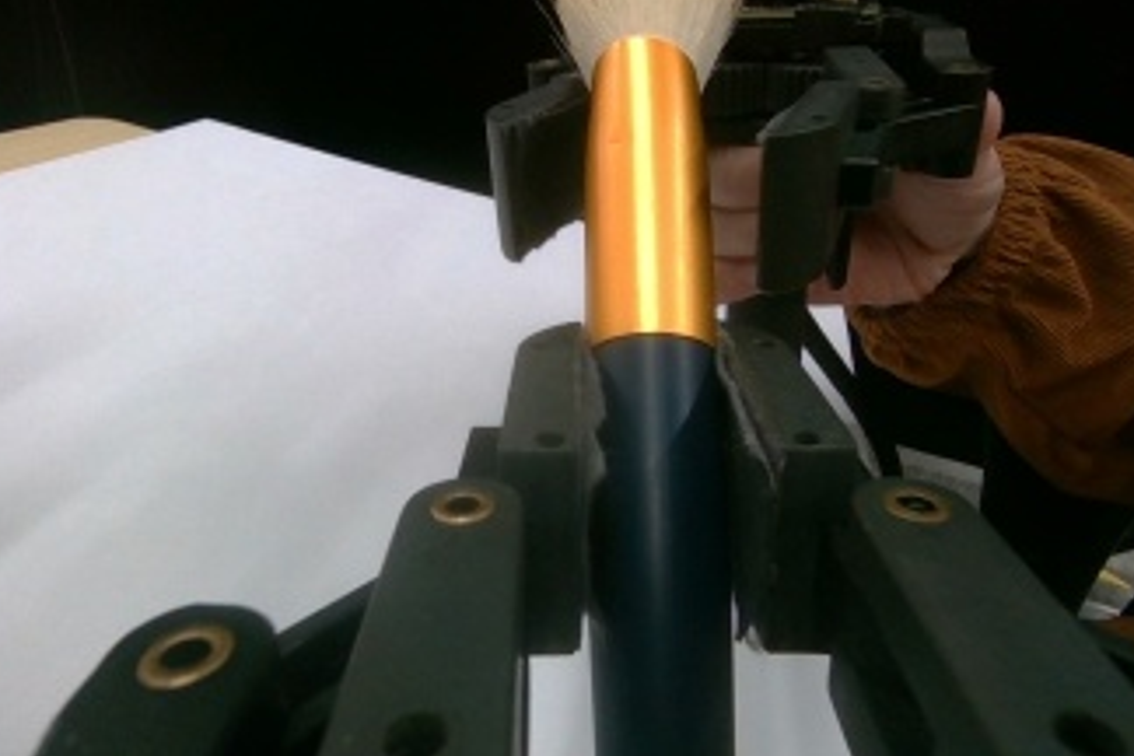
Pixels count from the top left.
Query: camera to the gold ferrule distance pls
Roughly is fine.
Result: Roughly 0.09 m.
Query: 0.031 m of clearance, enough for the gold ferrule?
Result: yep
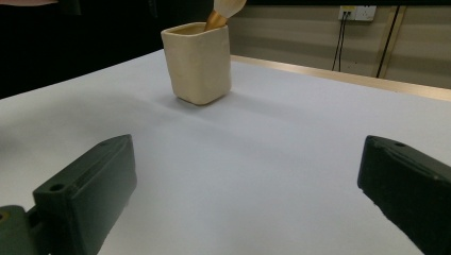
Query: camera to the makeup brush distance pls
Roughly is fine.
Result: Roughly 0.33 m.
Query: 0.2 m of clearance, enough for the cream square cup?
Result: yep
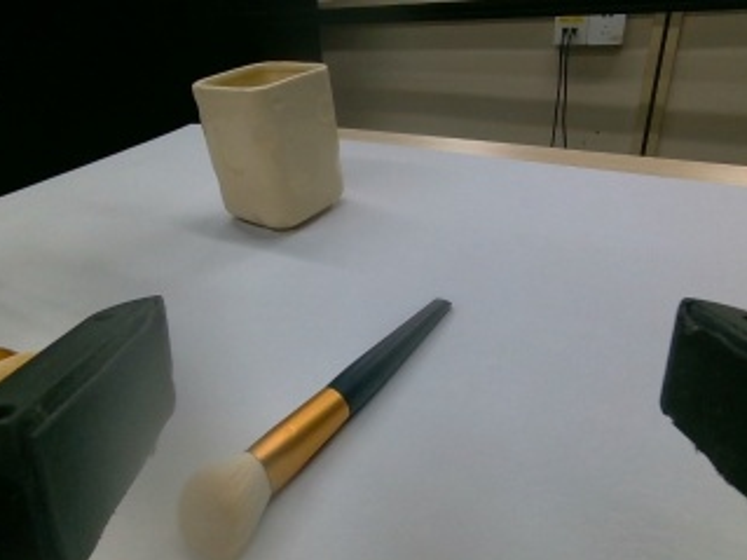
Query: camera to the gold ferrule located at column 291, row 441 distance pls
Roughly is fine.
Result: Roughly 0.20 m.
